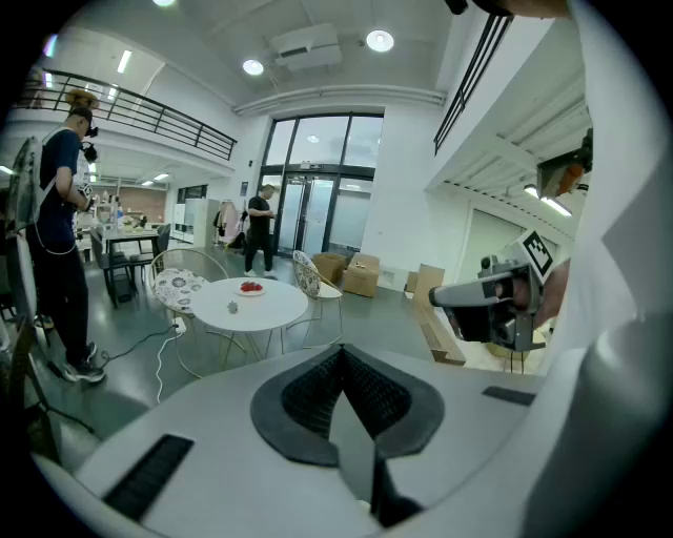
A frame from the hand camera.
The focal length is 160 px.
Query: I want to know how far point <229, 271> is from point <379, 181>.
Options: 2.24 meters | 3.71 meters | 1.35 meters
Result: 3.71 meters
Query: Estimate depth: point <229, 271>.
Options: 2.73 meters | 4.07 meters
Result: 2.73 meters
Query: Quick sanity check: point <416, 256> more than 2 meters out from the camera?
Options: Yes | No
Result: Yes
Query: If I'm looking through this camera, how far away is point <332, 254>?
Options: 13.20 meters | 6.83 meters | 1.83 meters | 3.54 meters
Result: 3.54 meters
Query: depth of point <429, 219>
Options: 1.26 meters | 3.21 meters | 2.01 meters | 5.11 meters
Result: 3.21 meters
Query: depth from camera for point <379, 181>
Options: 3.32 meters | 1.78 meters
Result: 3.32 meters
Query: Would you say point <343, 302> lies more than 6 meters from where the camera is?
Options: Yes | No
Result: No
